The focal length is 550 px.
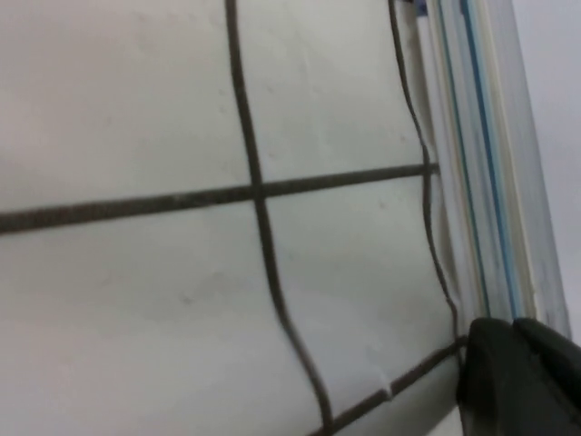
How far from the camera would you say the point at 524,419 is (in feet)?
0.25

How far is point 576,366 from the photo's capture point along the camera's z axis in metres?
0.09

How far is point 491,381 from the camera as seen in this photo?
9.1 centimetres

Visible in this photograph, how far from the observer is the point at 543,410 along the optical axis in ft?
0.26

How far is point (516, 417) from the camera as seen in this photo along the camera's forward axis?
3.00 inches
